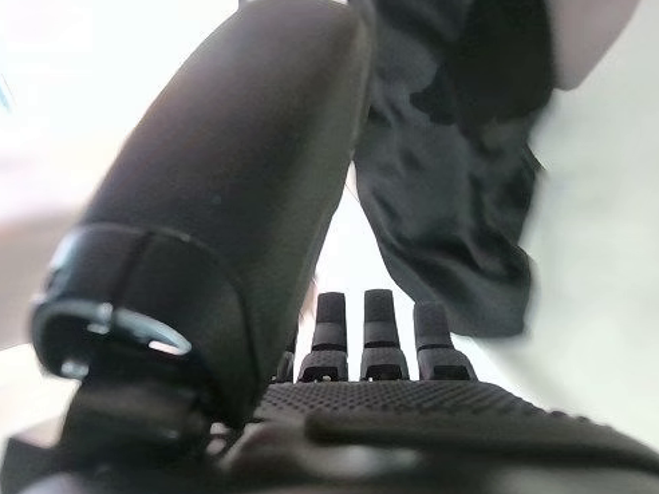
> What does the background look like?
Pale, bright and blurry
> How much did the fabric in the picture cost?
Can't tell from the photo
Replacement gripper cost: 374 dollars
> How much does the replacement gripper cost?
The replacement gripper costs 374 dollars.
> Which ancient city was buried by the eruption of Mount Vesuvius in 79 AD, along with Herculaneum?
Pompeii was buried by that eruption.
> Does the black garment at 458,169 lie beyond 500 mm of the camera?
No
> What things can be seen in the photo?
Black robot fingers and dark cloth
